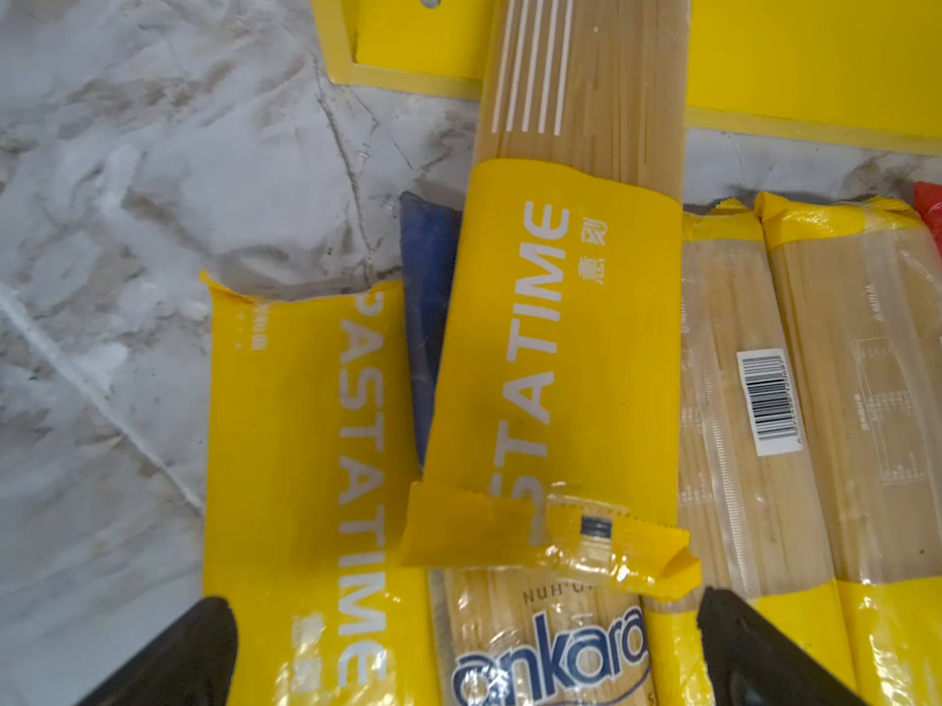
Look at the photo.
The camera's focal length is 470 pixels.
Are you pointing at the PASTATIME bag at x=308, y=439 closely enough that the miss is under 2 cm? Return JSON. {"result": false}
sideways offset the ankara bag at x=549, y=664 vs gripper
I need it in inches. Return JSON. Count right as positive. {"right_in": 1.1}
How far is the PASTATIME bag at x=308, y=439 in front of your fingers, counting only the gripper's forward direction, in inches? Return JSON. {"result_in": 2.9}
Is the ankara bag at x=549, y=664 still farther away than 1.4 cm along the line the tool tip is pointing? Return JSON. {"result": true}
